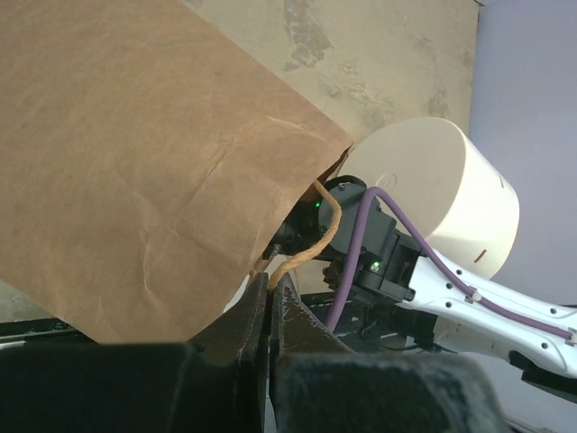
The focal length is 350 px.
### What distance is the point at (356, 97) from the camera at, in metres? Leave out the unit.
0.652

### Does the gap between the lens and the point at (541, 44) exceed 2 m? Reply YES or NO.
NO

### Checking: how far is the point at (282, 41) from my camera right now, in metres? Leave out the unit.
0.550

### Give an estimate of the distance between the point at (356, 97) and the point at (89, 359). [metres] Leave out the unit.
0.678

### camera to the point at (396, 235) distance pls
[metres] Leave out the unit.
0.335

### Report the depth value at the point at (532, 171). [metres] Leave out the unit.
0.812

